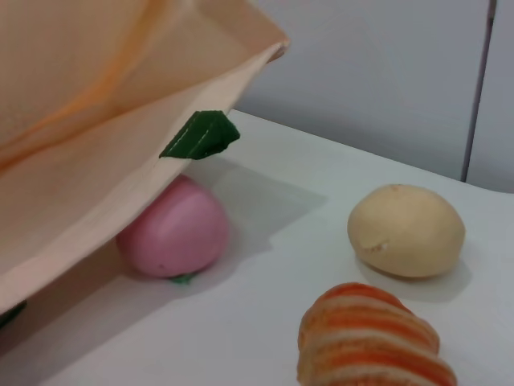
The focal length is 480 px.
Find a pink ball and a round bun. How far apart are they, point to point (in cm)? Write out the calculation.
Pink ball: at (173, 227), depth ≈ 26.7 cm
Round bun: at (405, 229), depth ≈ 26.2 cm
Difference across the image ≈ 12.6 cm
Depth difference = 26.7 − 26.2 = 0.5 cm
Straight-line distance = √(difference across the image² + depth difference²) = √(12.6² + 0.5²) = 12.6 cm
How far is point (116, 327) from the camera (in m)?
0.27
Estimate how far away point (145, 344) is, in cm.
26.0
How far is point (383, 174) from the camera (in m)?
0.39
